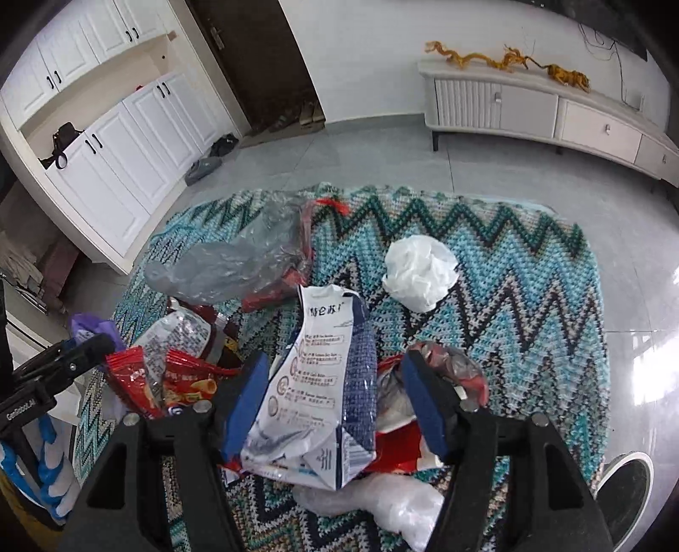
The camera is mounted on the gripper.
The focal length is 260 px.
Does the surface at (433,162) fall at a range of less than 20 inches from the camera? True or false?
false
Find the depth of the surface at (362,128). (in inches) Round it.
52 inches
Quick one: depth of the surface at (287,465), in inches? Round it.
4 inches
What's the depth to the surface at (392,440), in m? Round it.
0.12 metres
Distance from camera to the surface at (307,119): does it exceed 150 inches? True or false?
false
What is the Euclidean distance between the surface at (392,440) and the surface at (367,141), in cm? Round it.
144 centimetres
